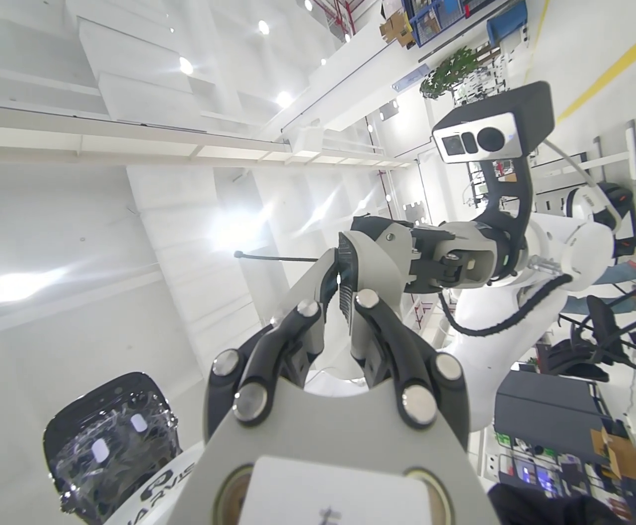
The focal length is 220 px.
Question: Compute the depth of the point at 371,58 in camera coordinates. Round it.
Answer: 4.3 m

Question: which one closer to camera, the point at 207,195 or the point at 352,15?
Answer: The point at 207,195

Question: The point at 159,300 is how far from the point at 384,277? Round it.
Answer: 5.0 m

Question: As seen in the photo, which lies farther from the camera: the point at 555,417 or the point at 384,277?
Answer: The point at 555,417

